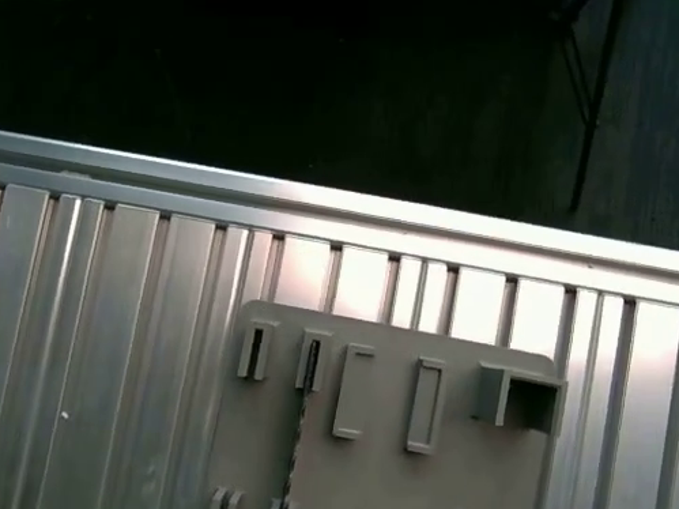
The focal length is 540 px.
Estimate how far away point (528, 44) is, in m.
1.20
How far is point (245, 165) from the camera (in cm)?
117.6
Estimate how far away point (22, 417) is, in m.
0.36
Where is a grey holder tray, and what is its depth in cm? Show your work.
Pixel: (426, 429)
Endpoints: (213, 442), (535, 500)
Size in the image = √((535 - 213)² + (500 - 442)²) = 327 px
Physical size ≈ 21.6 cm
Depth = focal length × physical size / size in the image = 540 × 21.6 / 327 = 35.7 cm
